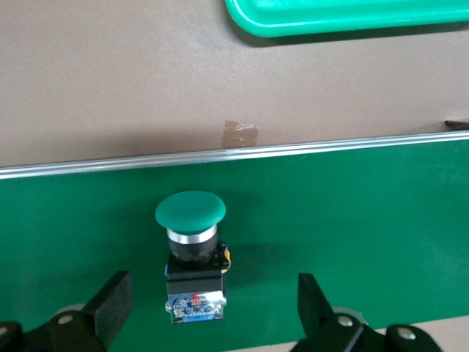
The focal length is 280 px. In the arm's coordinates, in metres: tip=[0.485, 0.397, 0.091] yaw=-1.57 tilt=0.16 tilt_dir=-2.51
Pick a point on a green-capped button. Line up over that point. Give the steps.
Green-capped button: at (191, 212)
Where the gripper would land: (217, 280)
Error right in the picture ≈ -0.013 m
Error up in the picture ≈ 0.040 m
Picture right, in the arm's axes = (cos(yaw), sin(yaw)) = (cos(-1.57), sin(-1.57)) = (0.001, -1.000)
Picture up, in the arm's axes = (-sin(yaw), cos(yaw)) = (1.000, 0.001)
Move = error right × picture right + error up × picture up = -0.013 × (0.001, -1.000) + 0.040 × (1.000, 0.001) = (0.040, 0.013) m
Goal = tip + move = (0.485, 0.397) + (0.040, 0.013) = (0.525, 0.410) m
Length of the move = √(0.040² + 0.013²) = 0.042 m
Lined up already (within 0.02 m)? 0.042 ≥ 0.02, so no
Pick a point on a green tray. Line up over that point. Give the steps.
Green tray: at (261, 17)
Where the gripper would land: (217, 280)
Error right in the picture ≈ 0.039 m
Error up in the picture ≈ 0.158 m
Picture right, in the arm's axes = (cos(yaw), sin(yaw)) = (cos(-1.57), sin(-1.57)) = (0.001, -1.000)
Picture up, in the arm's axes = (-sin(yaw), cos(yaw)) = (1.000, 0.001)
Move = error right × picture right + error up × picture up = 0.039 × (0.001, -1.000) + 0.158 × (1.000, 0.001) = (0.158, -0.039) m
Goal = tip + move = (0.485, 0.397) + (0.158, -0.039) = (0.643, 0.358) m
Length of the move = √(0.158² + (-0.039)²) = 0.163 m
Lined up already (within 0.02 m)? 0.163 ≥ 0.02, so no
